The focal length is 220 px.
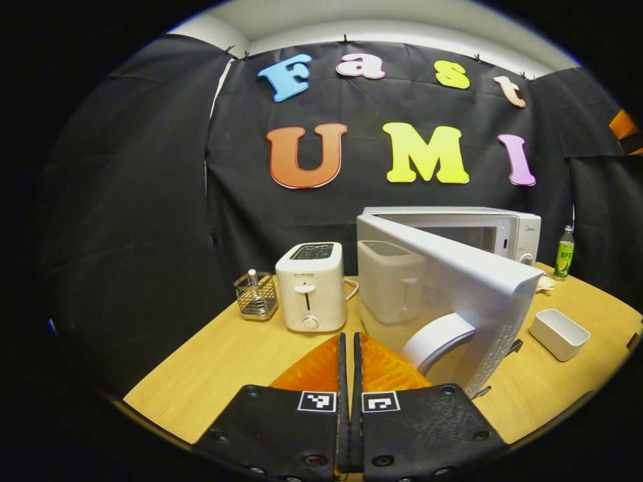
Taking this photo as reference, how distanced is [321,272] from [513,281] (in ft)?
0.972

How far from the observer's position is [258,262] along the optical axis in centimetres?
78.3

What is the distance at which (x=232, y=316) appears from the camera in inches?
17.35

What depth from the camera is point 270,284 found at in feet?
1.525

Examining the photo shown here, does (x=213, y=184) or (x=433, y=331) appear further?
(x=213, y=184)

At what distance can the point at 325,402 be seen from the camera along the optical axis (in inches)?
2.32

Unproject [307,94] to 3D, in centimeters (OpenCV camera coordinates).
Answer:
(-9.0, -67.2, 67.6)

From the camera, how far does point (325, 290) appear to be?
35.6cm

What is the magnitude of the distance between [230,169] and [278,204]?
0.252 m

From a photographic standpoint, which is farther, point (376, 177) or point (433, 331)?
point (376, 177)

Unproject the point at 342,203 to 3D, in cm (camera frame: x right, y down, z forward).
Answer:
(7.1, -14.8, 73.5)

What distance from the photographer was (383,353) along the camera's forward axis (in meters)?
0.104

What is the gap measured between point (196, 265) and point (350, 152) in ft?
2.353

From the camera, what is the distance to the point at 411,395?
2.21 inches

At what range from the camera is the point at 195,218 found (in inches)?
26.57

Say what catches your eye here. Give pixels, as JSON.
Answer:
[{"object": "door", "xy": [445, 288]}]

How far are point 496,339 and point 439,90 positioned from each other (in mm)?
1058

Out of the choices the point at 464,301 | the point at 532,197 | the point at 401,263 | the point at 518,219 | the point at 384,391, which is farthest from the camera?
the point at 532,197
